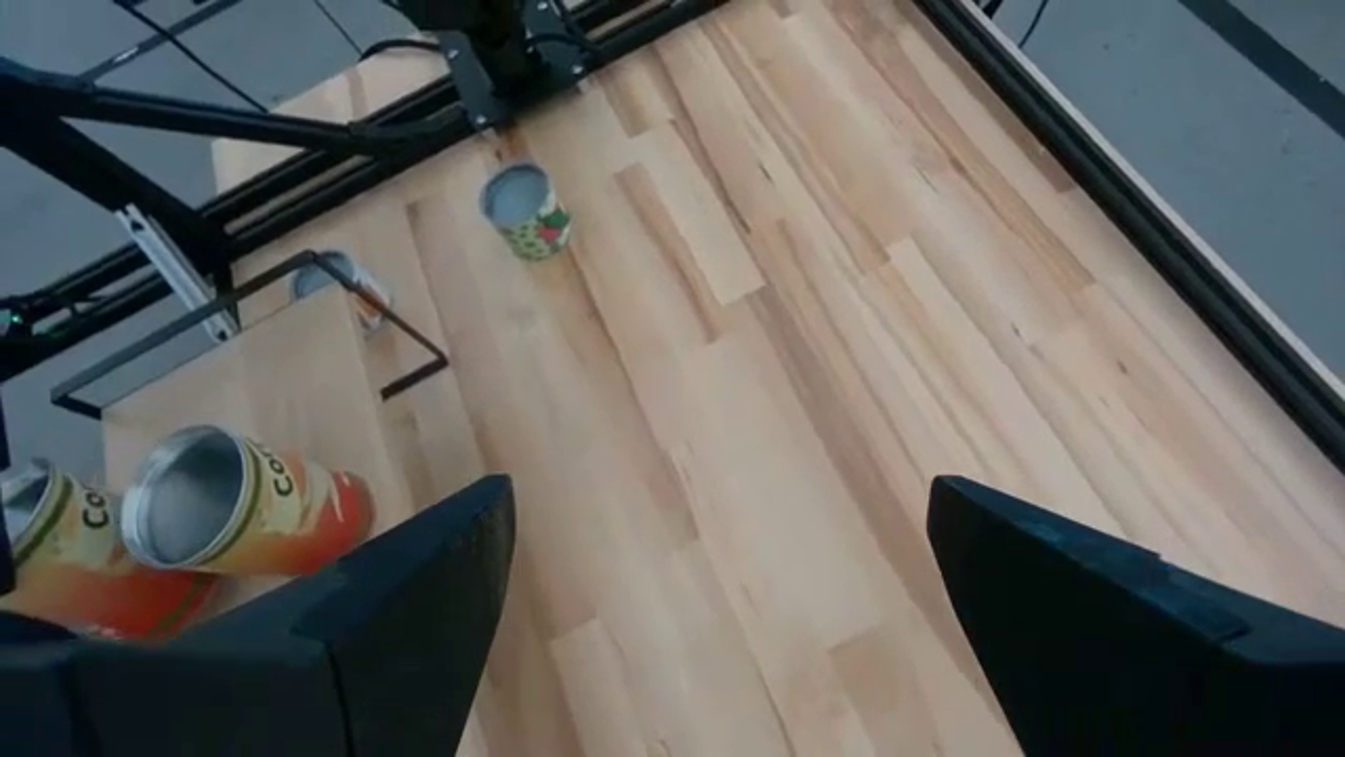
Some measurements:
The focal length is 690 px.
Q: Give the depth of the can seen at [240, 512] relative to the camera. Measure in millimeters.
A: around 310 millimeters
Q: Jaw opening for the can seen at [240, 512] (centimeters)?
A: around 6.4 centimeters
